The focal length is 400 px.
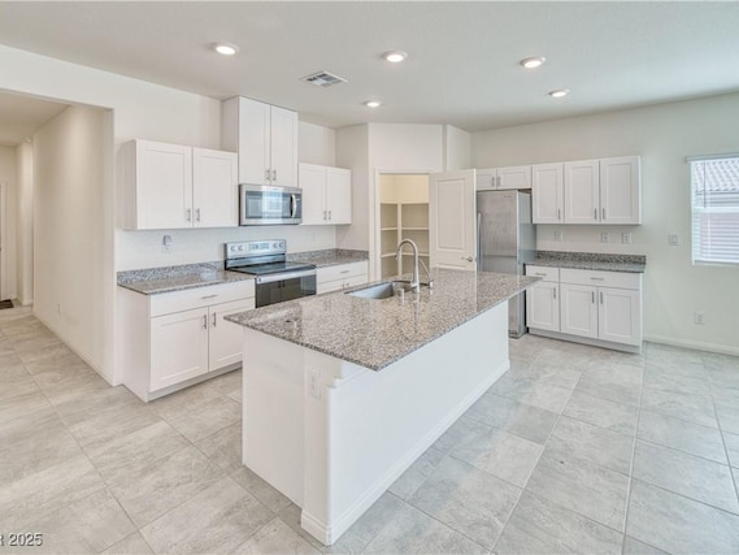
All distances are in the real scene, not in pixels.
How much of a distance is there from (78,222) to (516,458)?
4506mm

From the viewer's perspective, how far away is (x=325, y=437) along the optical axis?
1.72 metres

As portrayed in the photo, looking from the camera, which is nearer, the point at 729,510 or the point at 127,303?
the point at 729,510

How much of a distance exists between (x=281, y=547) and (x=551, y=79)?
3.91 metres

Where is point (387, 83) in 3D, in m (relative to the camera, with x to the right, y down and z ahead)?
(0.17, -1.73, 3.56)

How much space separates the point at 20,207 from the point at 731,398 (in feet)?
31.7

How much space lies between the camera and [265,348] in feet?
6.68

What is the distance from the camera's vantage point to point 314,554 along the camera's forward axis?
5.60ft

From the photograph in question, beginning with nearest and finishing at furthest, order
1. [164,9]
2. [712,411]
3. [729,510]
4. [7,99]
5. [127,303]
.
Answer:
1. [729,510]
2. [164,9]
3. [712,411]
4. [127,303]
5. [7,99]

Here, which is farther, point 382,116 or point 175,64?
point 382,116

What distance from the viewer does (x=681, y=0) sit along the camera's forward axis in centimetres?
218

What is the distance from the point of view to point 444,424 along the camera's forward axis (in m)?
2.64

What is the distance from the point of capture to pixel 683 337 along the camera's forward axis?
13.8 feet

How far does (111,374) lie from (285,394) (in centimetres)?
247

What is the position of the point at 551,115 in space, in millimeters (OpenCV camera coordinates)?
(2135, -1901, 4585)

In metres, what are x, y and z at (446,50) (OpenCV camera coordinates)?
(0.56, -1.64, 2.85)

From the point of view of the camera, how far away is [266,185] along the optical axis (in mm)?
4181

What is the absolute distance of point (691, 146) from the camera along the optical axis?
13.2 ft

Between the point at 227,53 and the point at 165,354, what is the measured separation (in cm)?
232

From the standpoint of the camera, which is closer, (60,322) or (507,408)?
(507,408)

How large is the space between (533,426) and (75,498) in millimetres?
2707

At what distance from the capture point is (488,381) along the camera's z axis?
330 cm

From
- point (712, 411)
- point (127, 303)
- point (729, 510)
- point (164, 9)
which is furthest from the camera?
point (127, 303)
